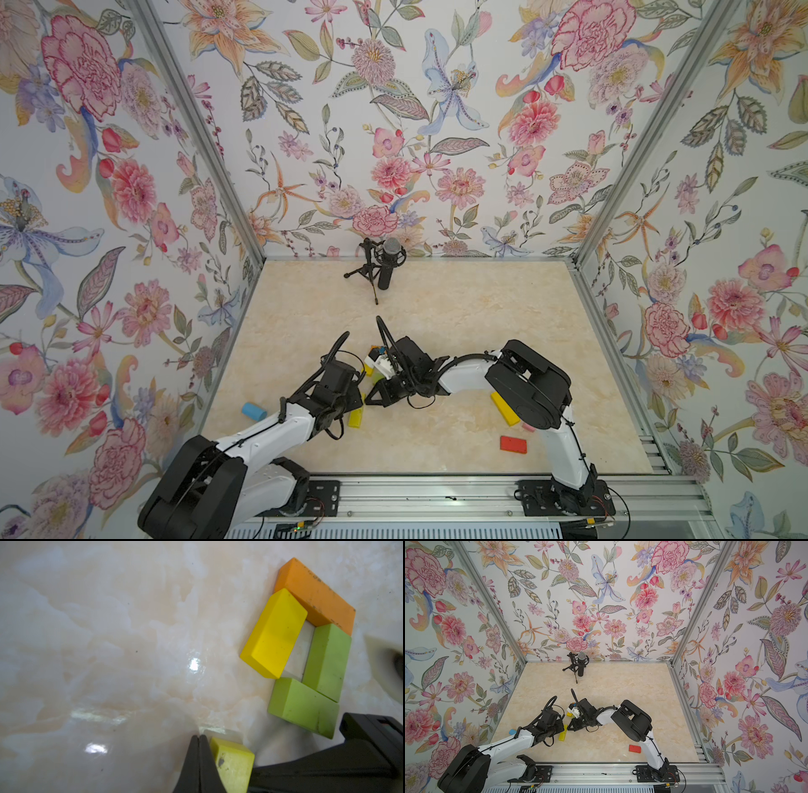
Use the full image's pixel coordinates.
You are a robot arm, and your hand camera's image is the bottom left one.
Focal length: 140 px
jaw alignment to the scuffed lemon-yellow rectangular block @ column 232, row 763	2.0 centimeters to the right, 0.2 centimeters down
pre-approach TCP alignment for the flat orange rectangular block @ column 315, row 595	9.9 centimeters to the right, 8.2 centimeters up
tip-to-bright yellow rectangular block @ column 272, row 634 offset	5.3 centimeters to the right, 5.9 centimeters up, 3.8 centimeters forward
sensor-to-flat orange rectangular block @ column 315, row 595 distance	11.9 centimeters
